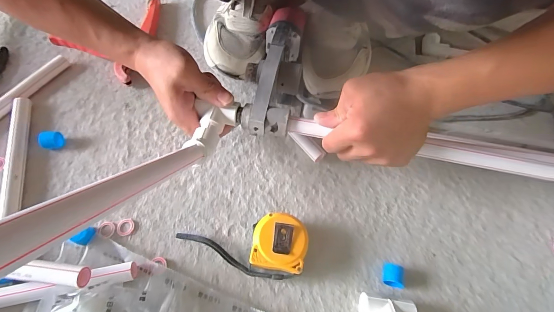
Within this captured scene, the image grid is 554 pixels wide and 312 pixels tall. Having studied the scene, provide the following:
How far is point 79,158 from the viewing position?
0.414 meters

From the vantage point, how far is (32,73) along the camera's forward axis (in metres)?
0.468

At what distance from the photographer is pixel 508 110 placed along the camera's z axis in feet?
1.553

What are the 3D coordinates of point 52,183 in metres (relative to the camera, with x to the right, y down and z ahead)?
(-0.297, 0.036, 0.393)

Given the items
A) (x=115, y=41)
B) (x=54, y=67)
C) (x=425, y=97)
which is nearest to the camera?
(x=425, y=97)

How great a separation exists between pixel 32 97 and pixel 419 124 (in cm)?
53.7

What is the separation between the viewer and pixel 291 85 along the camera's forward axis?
1.300 feet

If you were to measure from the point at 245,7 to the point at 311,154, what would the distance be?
9.59 inches

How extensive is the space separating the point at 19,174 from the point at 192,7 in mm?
398

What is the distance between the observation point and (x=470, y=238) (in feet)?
1.260

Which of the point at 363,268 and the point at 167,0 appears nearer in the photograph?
the point at 363,268

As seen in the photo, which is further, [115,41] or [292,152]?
[292,152]

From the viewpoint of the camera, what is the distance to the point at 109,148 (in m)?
0.423

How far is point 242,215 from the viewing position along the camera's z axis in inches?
15.18

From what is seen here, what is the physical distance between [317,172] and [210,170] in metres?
0.148

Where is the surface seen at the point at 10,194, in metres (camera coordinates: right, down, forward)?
(-0.330, 0.047, 0.367)

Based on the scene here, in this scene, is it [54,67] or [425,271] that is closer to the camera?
[425,271]

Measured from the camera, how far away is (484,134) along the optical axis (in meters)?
0.460

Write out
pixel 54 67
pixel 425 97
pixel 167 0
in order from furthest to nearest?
pixel 167 0, pixel 54 67, pixel 425 97

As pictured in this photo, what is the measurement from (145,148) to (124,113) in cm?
7.6

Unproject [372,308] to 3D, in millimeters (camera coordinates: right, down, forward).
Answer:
(100, 160, 314)

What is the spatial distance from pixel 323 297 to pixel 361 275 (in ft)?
0.173

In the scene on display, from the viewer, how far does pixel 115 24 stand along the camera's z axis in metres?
0.336
